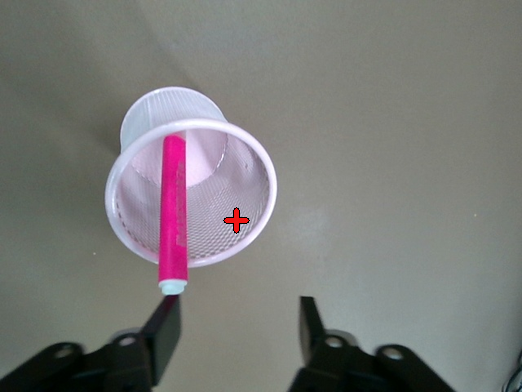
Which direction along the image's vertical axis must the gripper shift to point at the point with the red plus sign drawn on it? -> up
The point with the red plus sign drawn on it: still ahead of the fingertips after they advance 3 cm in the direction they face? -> yes
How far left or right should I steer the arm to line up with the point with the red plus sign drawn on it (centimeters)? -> left: 0.6
